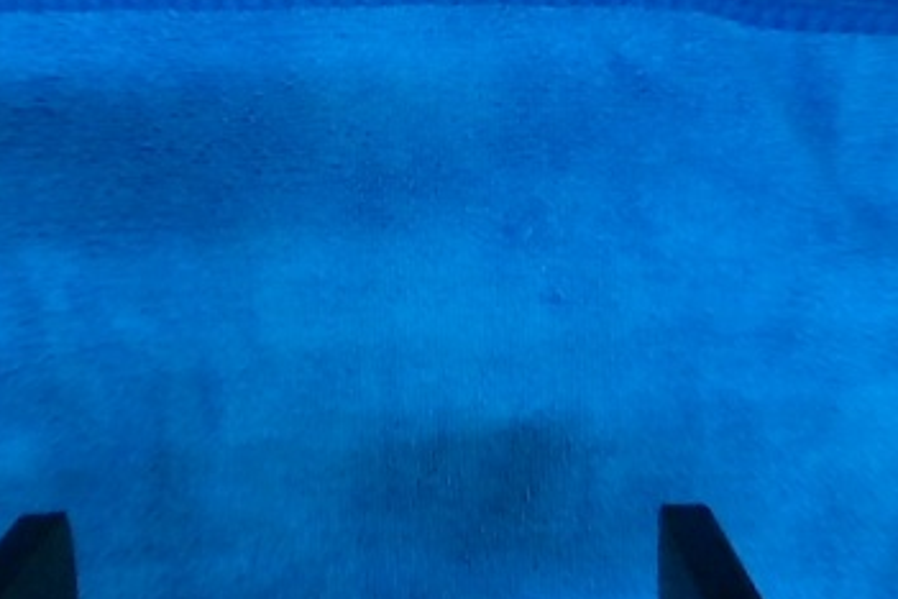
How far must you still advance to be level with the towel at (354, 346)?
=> 1.0 inches
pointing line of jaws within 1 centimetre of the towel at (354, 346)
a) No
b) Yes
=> a) No
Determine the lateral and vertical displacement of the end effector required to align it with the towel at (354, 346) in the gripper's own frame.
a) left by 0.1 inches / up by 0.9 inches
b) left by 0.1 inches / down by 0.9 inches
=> a) left by 0.1 inches / up by 0.9 inches
